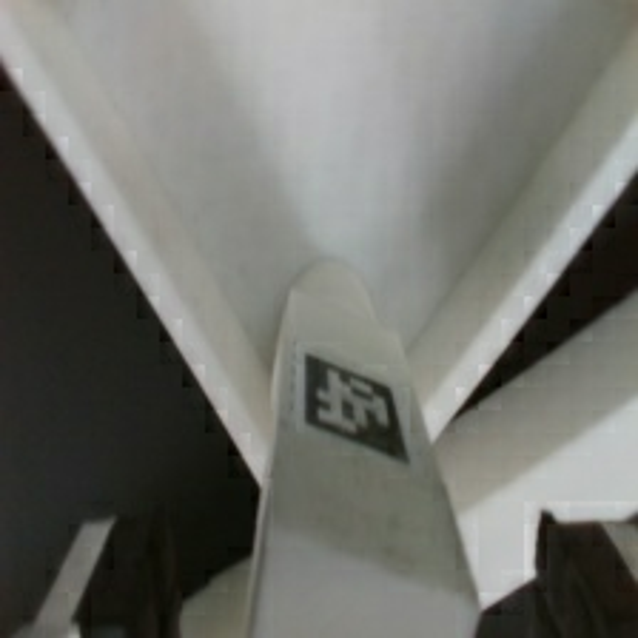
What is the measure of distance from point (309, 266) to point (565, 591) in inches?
3.53

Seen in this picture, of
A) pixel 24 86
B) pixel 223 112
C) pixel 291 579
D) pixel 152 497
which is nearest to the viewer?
pixel 291 579

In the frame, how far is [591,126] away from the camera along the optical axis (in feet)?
0.442

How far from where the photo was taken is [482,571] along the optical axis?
13.5 centimetres

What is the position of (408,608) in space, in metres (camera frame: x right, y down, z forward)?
(0.012, 0.022, 0.061)

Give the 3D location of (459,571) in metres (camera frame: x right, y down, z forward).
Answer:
(0.019, 0.020, 0.064)

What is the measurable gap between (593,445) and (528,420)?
0.018m

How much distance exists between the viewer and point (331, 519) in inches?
2.52

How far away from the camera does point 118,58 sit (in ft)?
0.434

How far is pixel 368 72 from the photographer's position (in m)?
0.135

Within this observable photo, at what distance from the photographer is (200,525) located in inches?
6.43

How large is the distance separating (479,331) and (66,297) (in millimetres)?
129

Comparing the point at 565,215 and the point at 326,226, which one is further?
the point at 326,226

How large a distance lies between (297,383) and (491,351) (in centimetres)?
6.1

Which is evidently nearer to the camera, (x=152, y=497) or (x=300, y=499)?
(x=300, y=499)

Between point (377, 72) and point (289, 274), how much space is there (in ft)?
0.146

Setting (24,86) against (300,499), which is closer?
(300,499)

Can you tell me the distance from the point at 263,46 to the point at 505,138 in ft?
0.247

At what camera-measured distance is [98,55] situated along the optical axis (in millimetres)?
132

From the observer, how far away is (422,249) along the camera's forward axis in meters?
0.145

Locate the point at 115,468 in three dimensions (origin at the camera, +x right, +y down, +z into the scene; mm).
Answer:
(-73, 31, 159)

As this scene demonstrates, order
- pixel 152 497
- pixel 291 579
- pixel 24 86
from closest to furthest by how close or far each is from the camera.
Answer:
pixel 291 579 → pixel 24 86 → pixel 152 497

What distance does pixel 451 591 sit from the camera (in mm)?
61
